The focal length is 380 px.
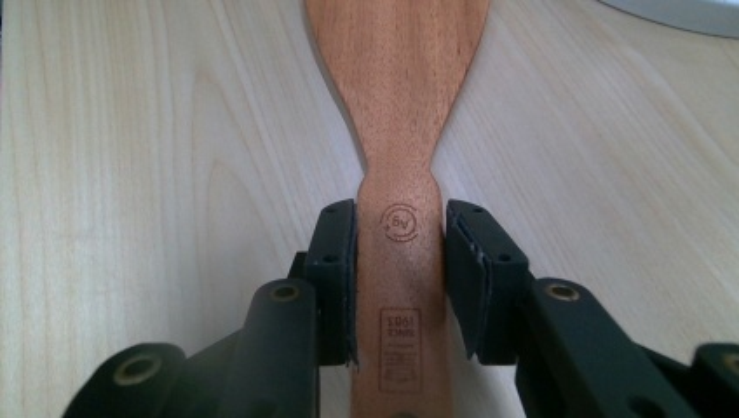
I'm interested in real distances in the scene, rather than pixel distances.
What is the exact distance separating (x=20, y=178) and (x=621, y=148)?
0.665ft

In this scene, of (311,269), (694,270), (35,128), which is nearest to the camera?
(311,269)

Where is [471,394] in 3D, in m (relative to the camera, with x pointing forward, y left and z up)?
(0.099, -0.027, -0.049)

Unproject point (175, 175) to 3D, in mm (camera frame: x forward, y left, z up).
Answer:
(126, 65, 11)

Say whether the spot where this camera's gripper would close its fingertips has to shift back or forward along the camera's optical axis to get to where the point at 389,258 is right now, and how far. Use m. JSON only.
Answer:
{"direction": "back", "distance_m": 0.021}

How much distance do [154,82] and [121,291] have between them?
7.8 cm

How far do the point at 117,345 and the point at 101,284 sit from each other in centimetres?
1.9

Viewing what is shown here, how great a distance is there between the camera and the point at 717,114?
0.434 ft

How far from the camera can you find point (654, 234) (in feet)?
0.380

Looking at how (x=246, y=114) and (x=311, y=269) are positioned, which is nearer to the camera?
(x=311, y=269)

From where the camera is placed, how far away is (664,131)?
5.11 inches

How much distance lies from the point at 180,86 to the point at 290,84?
0.041 meters

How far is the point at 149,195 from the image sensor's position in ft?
0.403

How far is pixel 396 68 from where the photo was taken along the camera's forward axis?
124mm

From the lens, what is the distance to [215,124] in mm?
133

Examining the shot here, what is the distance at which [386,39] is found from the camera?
0.431 ft

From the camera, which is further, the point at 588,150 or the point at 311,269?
the point at 588,150

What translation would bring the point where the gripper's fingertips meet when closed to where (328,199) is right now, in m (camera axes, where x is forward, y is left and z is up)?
(0.009, 0.022, 0.009)

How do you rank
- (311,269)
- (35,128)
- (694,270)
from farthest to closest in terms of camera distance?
(35,128) → (694,270) → (311,269)

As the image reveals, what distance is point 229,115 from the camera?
0.442 ft

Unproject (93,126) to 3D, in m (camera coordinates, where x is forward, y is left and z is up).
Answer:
(0.134, 0.098, 0.029)

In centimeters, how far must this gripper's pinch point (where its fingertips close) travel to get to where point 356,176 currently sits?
2.1

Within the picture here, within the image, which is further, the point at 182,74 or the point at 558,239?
the point at 182,74

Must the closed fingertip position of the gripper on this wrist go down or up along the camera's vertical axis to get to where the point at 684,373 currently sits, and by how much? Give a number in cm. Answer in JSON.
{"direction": "down", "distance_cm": 1.8}

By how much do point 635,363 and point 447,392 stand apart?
39 millimetres

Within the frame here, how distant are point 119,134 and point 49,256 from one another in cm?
4.5

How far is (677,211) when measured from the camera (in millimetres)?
118
